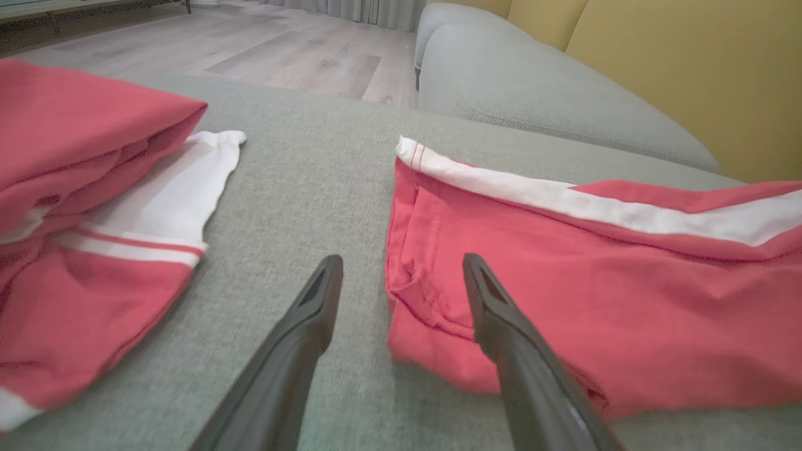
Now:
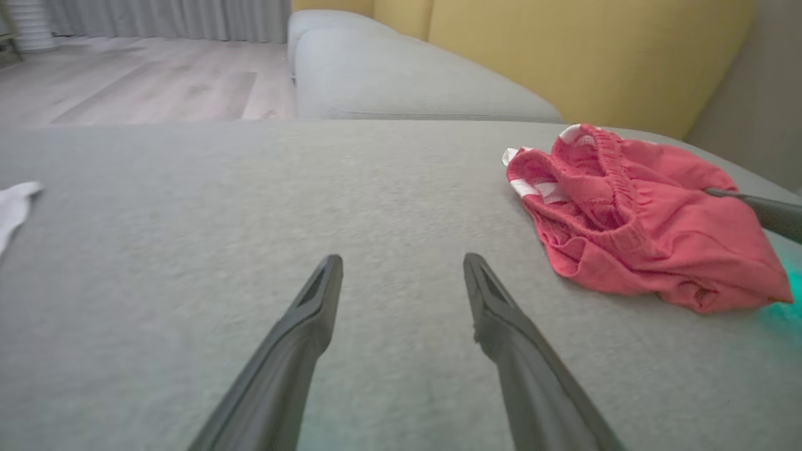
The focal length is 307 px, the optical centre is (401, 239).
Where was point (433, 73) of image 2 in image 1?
[580, 90]
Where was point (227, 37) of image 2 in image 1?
[360, 19]
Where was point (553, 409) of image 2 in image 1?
on the gripper
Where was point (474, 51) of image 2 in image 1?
[619, 71]
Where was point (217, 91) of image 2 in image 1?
[343, 69]
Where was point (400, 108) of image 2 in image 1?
[540, 122]
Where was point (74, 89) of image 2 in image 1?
[226, 45]
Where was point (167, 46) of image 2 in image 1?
[307, 19]
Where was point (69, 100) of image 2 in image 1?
[221, 54]
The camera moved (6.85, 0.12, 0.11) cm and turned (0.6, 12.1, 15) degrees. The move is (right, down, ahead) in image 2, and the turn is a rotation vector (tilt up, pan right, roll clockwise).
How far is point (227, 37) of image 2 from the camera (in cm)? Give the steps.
Match in image 1: (360, 19)
Lens distortion: small
Corrected for the turn = (360, 19) rotated by (-0.6, -12.1, -15) degrees = (232, 36)
Shift in x = 232 - 227 = 5 px, too small to triangulate
Depth ≈ 284.0 cm
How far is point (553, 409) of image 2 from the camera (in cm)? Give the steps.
Match in image 1: it moves with the camera, so can't triangulate
Depth ≈ 5.8 cm
